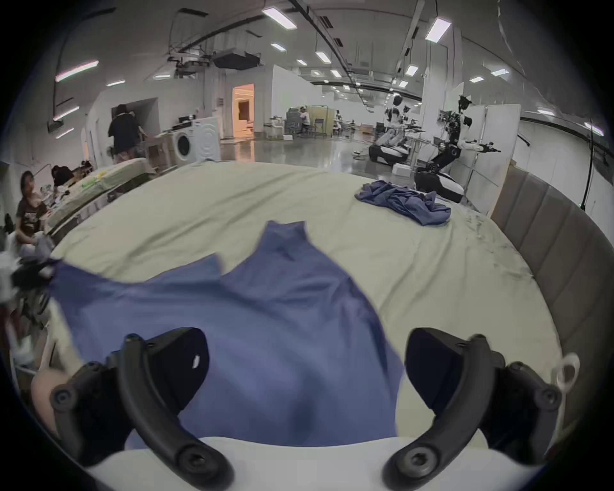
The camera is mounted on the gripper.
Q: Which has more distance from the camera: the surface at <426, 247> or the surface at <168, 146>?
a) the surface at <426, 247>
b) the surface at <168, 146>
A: b
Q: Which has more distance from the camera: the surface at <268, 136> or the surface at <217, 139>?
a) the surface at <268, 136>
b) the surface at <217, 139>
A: a
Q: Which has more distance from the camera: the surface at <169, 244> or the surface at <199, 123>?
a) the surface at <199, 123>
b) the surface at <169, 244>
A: a
